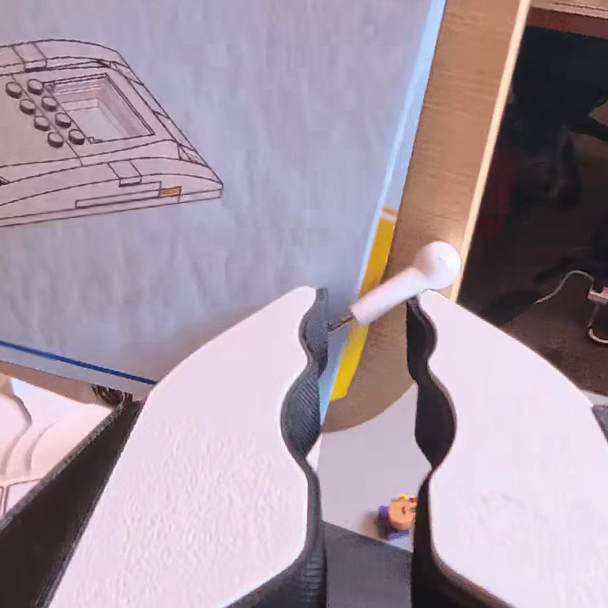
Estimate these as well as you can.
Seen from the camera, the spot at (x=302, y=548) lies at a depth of 7.2 centimetres.
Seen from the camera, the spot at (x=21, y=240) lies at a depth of 16.1 centimetres.
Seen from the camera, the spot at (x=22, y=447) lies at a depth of 34.5 centimetres.
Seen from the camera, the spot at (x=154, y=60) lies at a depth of 14.1 centimetres.
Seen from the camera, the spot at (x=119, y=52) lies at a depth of 14.3 centimetres.
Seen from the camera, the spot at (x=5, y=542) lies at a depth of 7.6 centimetres.
